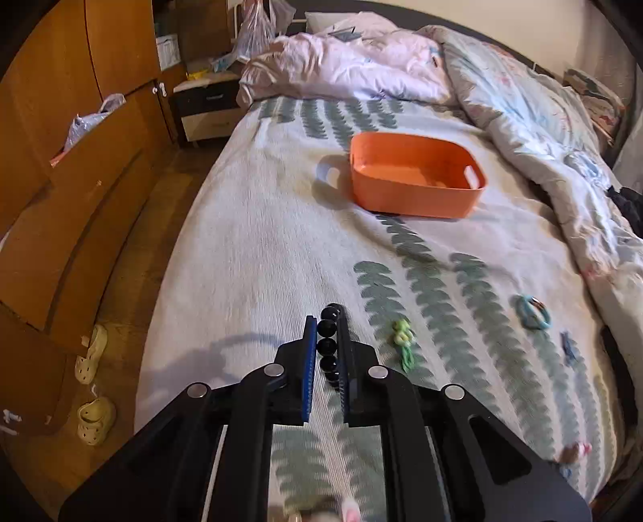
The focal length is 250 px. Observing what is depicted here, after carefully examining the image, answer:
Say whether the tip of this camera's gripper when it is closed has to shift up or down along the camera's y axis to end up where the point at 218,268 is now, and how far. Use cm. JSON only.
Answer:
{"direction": "up", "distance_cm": 2.7}

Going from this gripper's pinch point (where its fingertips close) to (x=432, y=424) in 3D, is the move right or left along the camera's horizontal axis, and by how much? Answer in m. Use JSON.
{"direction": "right", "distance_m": 0.035}

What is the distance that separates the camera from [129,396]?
0.512m

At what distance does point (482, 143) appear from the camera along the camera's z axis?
521mm

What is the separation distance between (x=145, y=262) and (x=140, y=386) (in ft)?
2.534

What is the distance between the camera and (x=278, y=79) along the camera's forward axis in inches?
23.39

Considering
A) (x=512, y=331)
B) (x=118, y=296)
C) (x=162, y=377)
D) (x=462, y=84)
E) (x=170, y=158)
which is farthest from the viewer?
(x=170, y=158)

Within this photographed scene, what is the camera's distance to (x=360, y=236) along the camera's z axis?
31.4 centimetres

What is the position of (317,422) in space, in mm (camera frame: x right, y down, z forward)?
(-5, 142, 187)

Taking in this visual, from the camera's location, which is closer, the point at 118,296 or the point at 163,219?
the point at 118,296

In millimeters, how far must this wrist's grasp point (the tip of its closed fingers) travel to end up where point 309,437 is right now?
128

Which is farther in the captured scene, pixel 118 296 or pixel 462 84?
pixel 118 296

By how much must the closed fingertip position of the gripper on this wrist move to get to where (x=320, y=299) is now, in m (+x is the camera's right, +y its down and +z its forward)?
(-0.002, 0.005, 0.127)

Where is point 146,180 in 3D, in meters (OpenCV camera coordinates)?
(-0.758, -0.349, 0.829)

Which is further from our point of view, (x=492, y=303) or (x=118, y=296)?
(x=118, y=296)

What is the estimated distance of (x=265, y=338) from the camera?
22.7 cm

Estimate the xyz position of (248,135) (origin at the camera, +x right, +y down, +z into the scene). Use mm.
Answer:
(-167, -285, 494)

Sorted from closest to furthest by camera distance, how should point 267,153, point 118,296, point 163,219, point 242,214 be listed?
point 242,214, point 267,153, point 118,296, point 163,219

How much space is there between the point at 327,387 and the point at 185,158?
1470 mm

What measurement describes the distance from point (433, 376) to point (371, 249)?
0.167 meters

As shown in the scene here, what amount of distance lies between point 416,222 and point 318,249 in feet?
0.487

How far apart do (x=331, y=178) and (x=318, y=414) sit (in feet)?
1.050

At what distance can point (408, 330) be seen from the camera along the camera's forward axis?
245mm

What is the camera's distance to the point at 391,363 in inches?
8.73

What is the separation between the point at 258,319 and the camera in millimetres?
238

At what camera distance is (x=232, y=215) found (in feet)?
1.077

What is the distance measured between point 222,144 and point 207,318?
1357 millimetres
